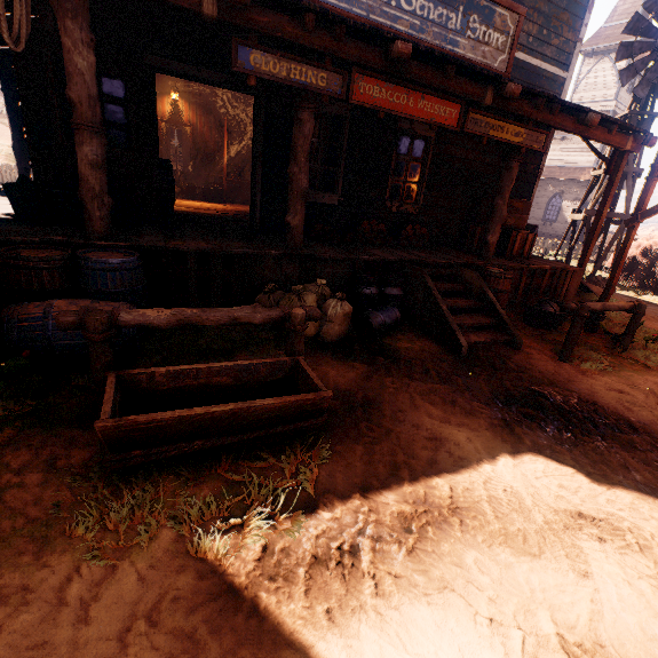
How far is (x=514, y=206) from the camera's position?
798cm

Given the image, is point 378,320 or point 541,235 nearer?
point 378,320

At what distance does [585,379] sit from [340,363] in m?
3.41

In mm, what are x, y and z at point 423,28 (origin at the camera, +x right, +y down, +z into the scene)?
(1265, -3959, 4939)

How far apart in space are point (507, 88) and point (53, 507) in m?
7.06

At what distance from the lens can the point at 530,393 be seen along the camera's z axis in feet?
14.2

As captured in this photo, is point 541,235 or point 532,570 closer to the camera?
point 532,570

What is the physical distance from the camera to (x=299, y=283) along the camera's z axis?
566 centimetres

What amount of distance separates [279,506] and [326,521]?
318 millimetres

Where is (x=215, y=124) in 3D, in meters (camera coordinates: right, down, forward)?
(-3.86, -7.00, 12.99)

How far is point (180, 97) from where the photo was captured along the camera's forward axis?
12.3 meters

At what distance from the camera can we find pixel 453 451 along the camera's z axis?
3102mm

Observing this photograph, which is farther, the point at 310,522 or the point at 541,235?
the point at 541,235

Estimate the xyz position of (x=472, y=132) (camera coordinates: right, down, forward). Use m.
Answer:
(2.26, -3.08, 5.80)

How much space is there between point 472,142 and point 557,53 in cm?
279

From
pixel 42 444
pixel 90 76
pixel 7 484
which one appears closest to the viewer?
pixel 7 484

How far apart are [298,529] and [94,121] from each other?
15.0 ft

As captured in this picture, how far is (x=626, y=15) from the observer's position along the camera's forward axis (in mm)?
24928

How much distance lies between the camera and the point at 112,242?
14.7 ft

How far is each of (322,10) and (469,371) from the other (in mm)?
4518

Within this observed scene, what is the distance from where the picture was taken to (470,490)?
2.69 meters

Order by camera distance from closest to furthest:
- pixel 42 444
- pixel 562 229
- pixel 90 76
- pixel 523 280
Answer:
pixel 42 444
pixel 90 76
pixel 523 280
pixel 562 229

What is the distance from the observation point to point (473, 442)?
10.7 ft
